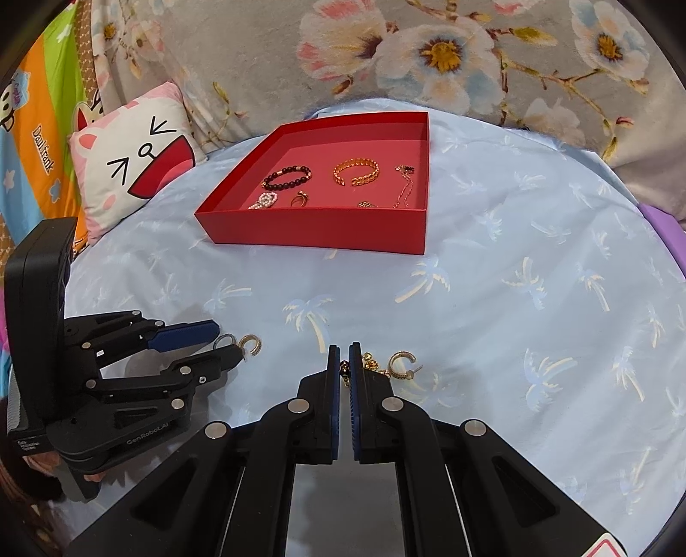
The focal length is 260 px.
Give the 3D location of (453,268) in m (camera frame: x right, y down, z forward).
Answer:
(0.089, -0.016, 0.204)

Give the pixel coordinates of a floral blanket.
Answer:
[429, 64]

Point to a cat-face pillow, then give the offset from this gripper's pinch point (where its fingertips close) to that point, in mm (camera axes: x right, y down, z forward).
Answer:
(137, 172), offset (-472, -301, 294)

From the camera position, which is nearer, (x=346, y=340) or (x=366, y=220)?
(x=346, y=340)

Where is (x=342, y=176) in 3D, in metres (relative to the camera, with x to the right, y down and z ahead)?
(-0.003, -0.141, 0.316)

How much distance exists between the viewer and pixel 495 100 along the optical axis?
1.023 ft

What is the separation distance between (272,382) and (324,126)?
14.88 inches

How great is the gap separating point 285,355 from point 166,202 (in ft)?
1.565

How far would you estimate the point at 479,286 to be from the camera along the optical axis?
0.612 ft

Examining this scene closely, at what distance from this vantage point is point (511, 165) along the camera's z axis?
0.900 feet

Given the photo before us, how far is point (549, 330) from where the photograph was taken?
0.490 feet

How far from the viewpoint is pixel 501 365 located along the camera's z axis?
142mm

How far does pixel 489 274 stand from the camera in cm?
19.2

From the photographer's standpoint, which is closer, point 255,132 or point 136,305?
point 136,305

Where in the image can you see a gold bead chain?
(344, 369)

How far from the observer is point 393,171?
11.95 inches

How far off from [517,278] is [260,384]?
0.685 feet

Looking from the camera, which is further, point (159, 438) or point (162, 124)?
point (162, 124)

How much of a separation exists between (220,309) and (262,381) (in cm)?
8.6

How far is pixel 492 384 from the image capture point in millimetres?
135
